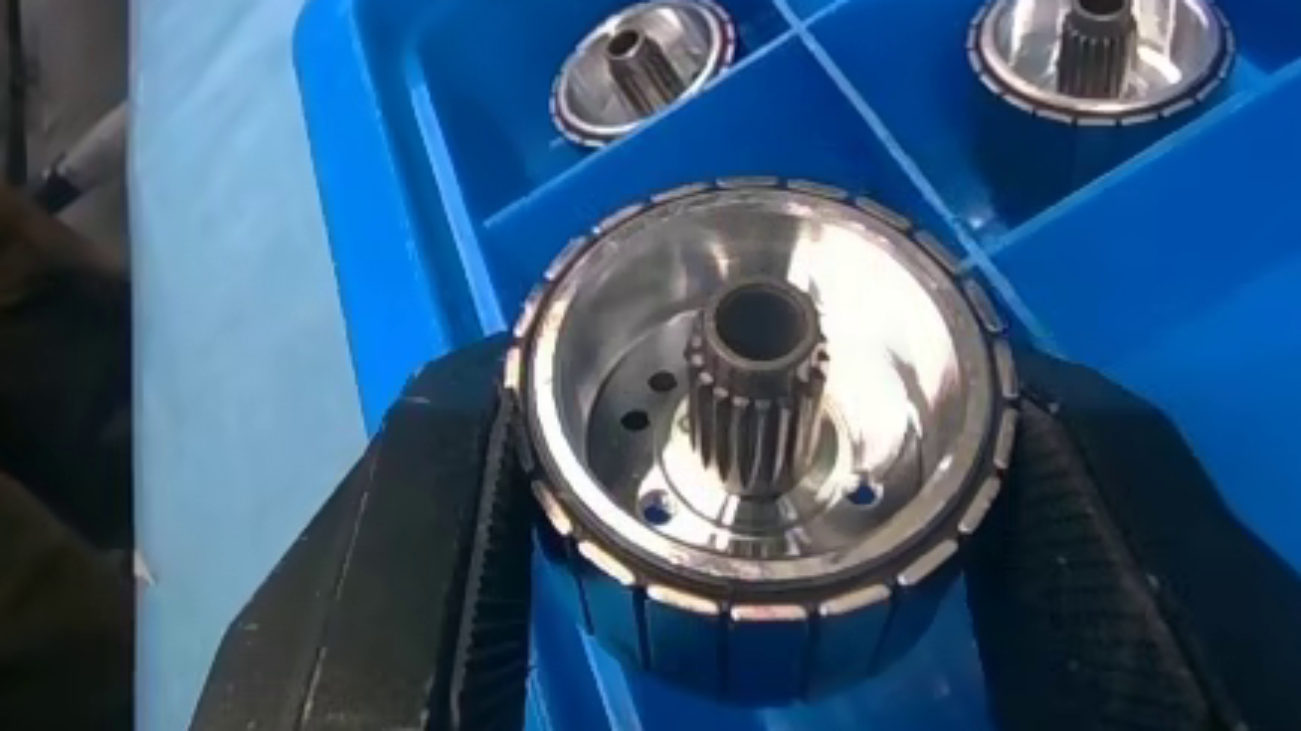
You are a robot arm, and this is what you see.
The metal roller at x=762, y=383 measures 3.5 centimetres across.
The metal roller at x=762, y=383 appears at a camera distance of 8.1 centimetres.
